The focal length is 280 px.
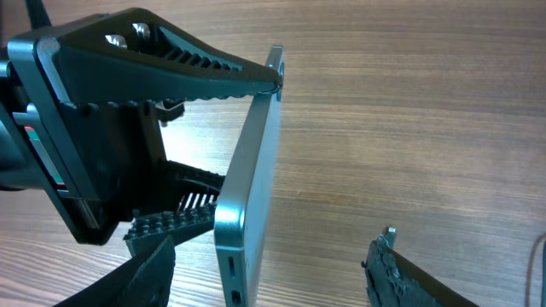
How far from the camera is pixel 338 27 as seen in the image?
476 mm

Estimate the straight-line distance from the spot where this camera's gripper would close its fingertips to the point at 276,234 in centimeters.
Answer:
32.1

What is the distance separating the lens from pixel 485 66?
16.50 inches

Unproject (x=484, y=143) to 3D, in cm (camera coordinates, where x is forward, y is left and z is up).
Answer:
(39.2, -30.6, 1.3)

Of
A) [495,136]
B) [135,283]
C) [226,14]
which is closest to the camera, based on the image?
[135,283]

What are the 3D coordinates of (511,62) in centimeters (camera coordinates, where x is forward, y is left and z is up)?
(41.4, -36.5, 13.6)

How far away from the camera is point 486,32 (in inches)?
17.02

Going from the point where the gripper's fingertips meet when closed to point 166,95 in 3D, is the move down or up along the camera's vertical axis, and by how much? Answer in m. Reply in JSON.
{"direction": "up", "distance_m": 0.057}

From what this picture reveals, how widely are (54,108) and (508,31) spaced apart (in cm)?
58.2

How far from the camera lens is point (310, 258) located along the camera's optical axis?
0.389 m

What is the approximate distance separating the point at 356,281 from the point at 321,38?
387 mm

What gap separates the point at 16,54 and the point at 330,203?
0.373 metres

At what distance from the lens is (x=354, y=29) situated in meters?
0.471

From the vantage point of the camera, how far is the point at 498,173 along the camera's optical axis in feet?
1.242

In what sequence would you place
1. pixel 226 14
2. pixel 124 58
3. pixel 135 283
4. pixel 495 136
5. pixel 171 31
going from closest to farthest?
pixel 135 283 → pixel 124 58 → pixel 171 31 → pixel 495 136 → pixel 226 14

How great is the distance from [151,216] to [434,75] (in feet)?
1.480

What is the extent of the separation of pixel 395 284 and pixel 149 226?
12.4cm

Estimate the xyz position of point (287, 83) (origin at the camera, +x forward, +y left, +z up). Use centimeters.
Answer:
(46.4, -2.8, 11.5)

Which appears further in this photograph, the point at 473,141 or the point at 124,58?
the point at 473,141

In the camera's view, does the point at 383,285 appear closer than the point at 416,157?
Yes

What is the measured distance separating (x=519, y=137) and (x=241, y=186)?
1.567ft

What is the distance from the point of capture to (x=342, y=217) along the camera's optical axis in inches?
15.59

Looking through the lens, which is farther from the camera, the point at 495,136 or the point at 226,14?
the point at 226,14

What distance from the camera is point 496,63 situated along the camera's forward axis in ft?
1.370

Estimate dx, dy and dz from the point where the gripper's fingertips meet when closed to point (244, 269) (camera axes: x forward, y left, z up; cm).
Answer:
(-2.2, 0.7, 0.4)

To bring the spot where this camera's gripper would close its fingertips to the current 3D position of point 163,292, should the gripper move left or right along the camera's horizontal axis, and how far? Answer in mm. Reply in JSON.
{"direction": "left", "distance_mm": 33}

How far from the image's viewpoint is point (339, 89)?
1.469ft
